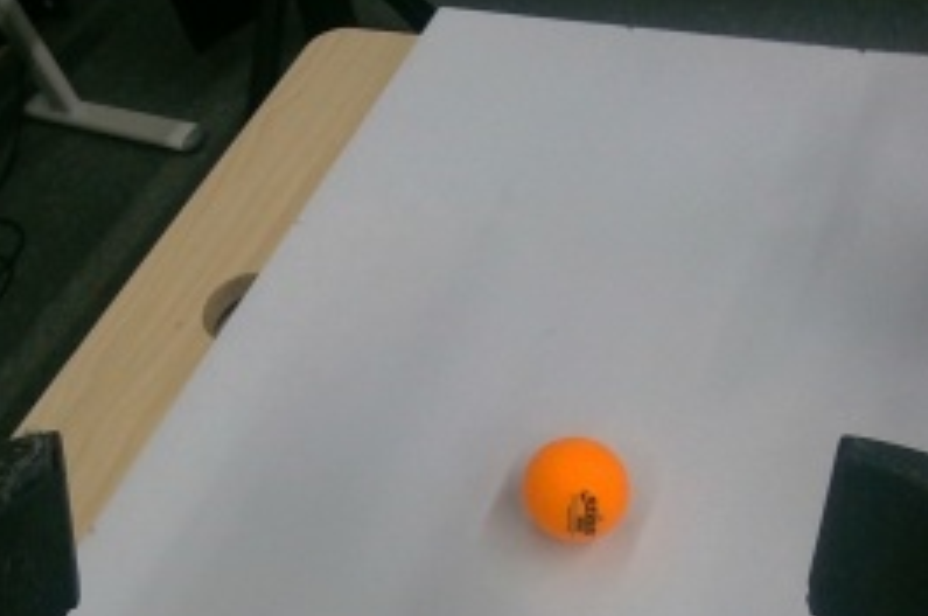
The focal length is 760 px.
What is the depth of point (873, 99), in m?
0.39
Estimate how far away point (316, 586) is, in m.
0.32
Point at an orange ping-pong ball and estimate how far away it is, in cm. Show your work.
Position in the image: (579, 488)
Edge pixels: (523, 490), (628, 490)
Apparent size = 628 - 523 = 105 px
Physical size ~ 3.8 cm
Distance from the camera = focal length * physical size / apparent size = 760 * 3.8 / 105 = 27.5 cm
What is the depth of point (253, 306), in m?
0.41
